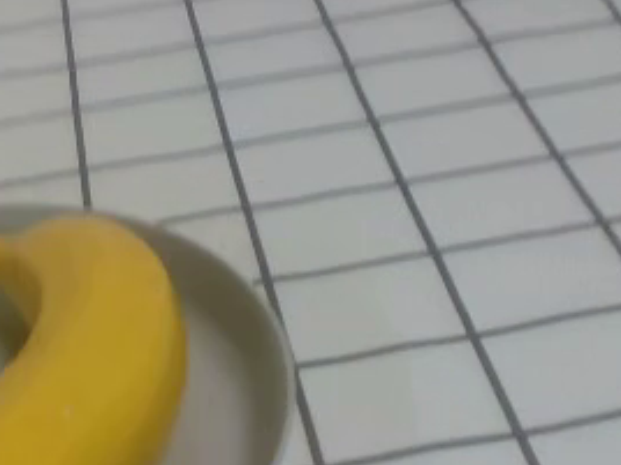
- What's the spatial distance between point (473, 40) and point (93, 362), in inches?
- 9.9 in
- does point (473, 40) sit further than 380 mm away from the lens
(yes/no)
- yes
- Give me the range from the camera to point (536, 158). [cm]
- 44.2 cm
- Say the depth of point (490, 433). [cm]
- 34.1 cm
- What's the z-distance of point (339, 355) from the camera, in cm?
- 37.1 cm
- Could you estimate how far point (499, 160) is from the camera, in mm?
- 444 mm
